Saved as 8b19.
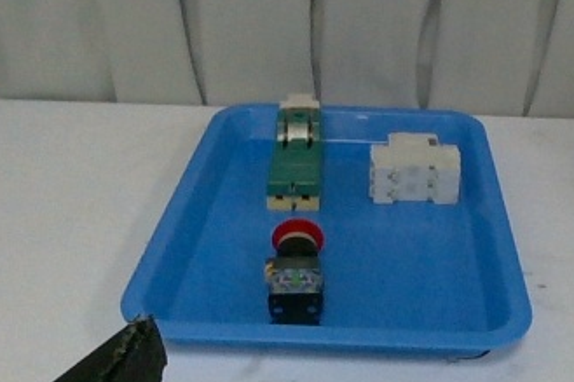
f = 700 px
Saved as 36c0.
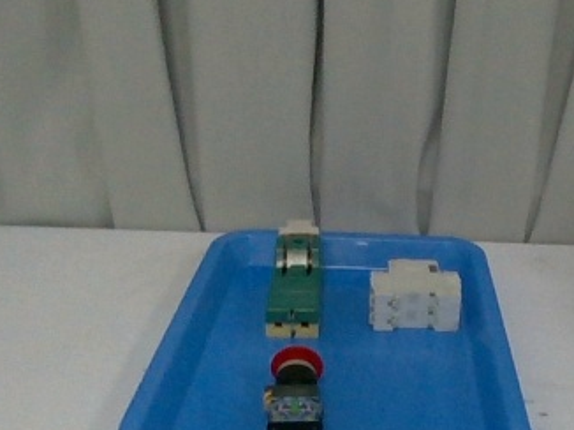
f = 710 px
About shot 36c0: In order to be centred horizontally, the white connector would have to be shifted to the left.
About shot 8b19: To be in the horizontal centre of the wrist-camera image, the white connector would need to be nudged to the left.
